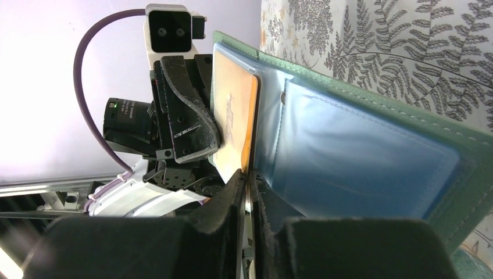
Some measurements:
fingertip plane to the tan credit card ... 44 millimetres
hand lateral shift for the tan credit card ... 8 millimetres to the left
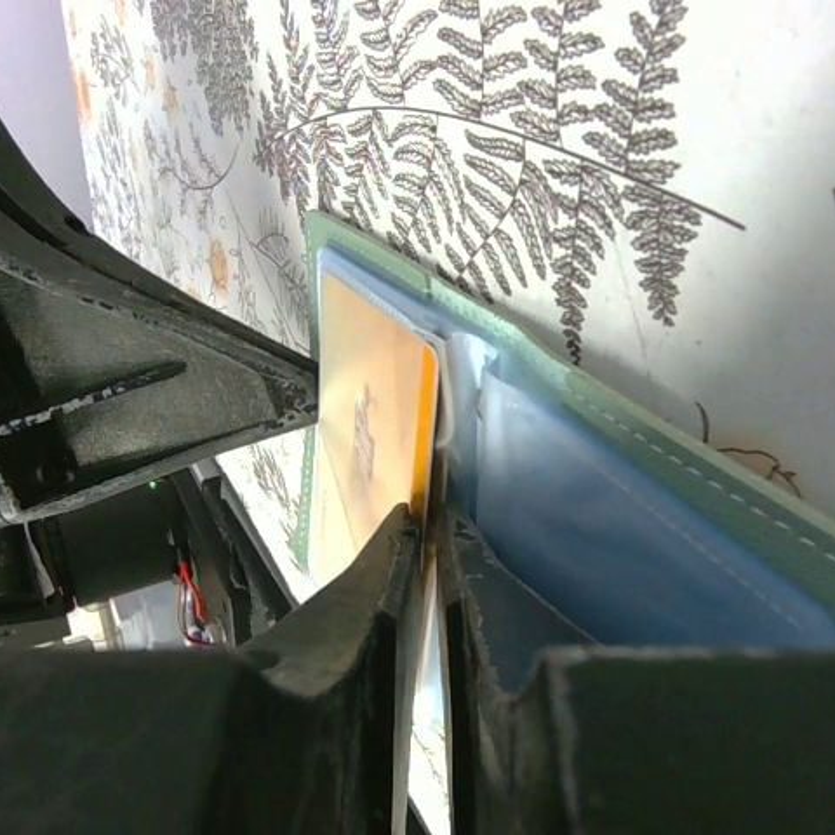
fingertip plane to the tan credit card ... 27 millimetres
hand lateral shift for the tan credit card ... 10 millimetres to the left
